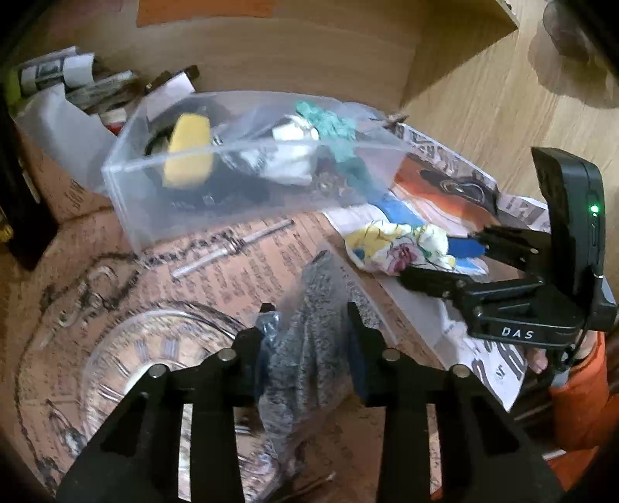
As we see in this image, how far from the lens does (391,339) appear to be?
14.1cm

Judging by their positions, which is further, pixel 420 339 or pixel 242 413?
pixel 420 339

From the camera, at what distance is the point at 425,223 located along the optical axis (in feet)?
0.791

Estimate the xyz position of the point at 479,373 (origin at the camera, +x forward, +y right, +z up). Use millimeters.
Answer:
(124, 125, -91)

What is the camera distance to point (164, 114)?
0.219 metres

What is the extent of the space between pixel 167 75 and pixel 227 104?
0.102 meters

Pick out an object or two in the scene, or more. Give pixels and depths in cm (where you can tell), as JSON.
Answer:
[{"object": "worktop", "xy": [232, 251], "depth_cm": 17.1}, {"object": "clear plastic bag", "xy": [310, 348]}]

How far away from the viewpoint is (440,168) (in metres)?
0.387

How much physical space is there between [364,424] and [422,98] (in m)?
0.543

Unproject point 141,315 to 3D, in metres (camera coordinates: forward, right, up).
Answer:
(0.122, -0.110, -0.043)

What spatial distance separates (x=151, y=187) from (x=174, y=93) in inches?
7.83

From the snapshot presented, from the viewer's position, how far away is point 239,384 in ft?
0.218

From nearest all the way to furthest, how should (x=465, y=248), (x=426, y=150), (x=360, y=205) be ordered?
(x=465, y=248), (x=360, y=205), (x=426, y=150)

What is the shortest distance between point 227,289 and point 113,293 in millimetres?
90

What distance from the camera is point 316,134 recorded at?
7.55 inches

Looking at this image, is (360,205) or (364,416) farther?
(360,205)

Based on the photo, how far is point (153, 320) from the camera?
123mm

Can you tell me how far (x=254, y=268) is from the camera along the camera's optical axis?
166mm
